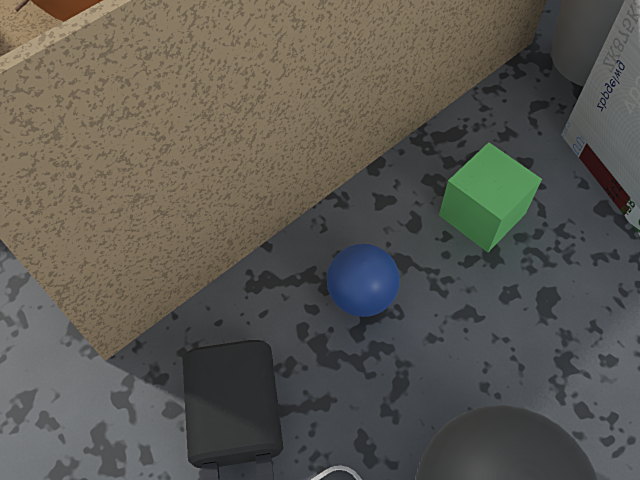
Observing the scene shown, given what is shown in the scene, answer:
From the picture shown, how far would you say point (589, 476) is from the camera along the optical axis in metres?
0.233

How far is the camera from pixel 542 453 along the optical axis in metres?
0.229

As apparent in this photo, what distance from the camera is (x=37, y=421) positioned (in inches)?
11.86

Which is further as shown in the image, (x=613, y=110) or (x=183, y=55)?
(x=613, y=110)

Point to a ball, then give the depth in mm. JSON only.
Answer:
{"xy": [363, 280], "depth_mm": 298}

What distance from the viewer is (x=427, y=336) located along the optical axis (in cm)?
31.8

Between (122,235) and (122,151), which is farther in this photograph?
(122,235)

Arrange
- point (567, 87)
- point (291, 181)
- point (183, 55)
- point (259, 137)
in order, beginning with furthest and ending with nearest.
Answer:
point (567, 87) → point (291, 181) → point (259, 137) → point (183, 55)

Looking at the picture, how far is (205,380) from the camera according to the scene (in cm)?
28.6

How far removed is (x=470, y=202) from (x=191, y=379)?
0.493ft

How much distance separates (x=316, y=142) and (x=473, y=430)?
0.470 feet

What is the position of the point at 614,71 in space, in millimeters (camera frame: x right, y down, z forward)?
(136, -78, 315)

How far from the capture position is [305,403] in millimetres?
304

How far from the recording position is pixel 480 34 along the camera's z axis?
35.2cm

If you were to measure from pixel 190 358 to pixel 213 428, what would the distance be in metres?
0.033

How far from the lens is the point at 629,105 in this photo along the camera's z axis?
31.4cm

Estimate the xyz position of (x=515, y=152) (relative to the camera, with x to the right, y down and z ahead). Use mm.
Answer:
(106, -47, 369)

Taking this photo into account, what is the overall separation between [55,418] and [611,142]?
0.956ft
